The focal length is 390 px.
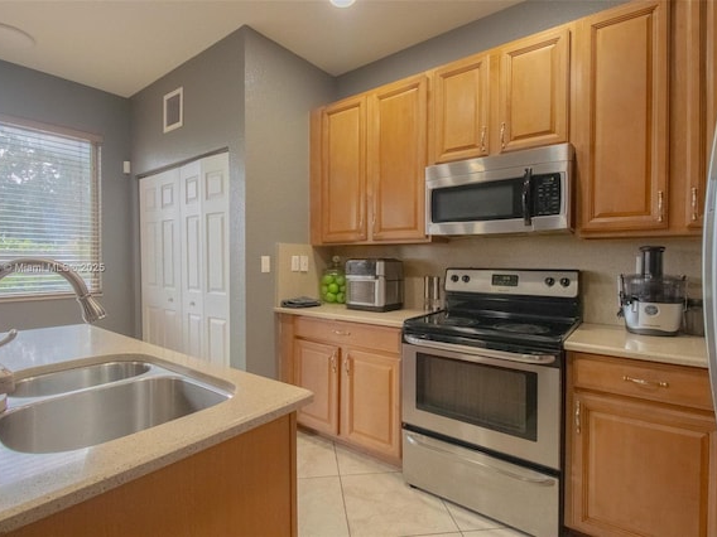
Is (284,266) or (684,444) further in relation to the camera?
(284,266)

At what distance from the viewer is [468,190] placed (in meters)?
2.13

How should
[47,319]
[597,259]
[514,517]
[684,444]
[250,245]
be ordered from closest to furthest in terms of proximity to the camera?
1. [684,444]
2. [514,517]
3. [597,259]
4. [250,245]
5. [47,319]

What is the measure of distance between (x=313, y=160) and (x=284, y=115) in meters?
0.37

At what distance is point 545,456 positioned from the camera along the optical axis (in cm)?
166

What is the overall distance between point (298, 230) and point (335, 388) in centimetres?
116

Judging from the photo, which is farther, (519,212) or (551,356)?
(519,212)

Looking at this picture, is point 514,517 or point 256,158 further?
point 256,158

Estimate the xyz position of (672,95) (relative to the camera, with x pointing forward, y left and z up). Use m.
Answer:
(1.68, -1.33, 0.74)

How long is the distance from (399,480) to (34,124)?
12.0ft

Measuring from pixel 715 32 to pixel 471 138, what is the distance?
1.01m

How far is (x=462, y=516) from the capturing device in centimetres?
184

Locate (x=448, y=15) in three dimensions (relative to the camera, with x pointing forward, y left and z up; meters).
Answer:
(2.38, -0.55, 1.55)

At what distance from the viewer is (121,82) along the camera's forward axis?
3.15 meters

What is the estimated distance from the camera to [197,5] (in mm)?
2220

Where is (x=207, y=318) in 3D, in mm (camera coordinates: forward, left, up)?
(2815, 1116, -368)

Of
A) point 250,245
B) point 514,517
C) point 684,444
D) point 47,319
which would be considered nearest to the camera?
point 684,444

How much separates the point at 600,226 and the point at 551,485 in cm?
117

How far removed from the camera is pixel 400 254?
2798 mm

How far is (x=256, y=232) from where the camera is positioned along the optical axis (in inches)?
100

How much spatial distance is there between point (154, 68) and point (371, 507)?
11.0 ft

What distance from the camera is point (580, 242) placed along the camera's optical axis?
2133mm

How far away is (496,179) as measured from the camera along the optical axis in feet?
6.66
